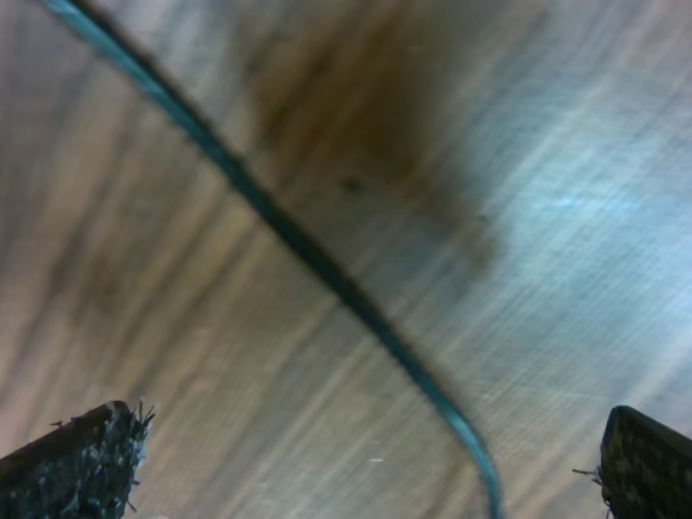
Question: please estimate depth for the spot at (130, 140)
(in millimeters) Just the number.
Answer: 103

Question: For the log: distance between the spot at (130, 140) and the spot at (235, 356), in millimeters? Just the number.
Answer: 62

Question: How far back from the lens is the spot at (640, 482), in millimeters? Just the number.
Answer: 80

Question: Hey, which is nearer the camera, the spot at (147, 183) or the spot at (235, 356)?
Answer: spot at (147, 183)

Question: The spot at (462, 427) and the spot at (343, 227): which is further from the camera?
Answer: spot at (462, 427)

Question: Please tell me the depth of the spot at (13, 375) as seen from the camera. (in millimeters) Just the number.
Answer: 135

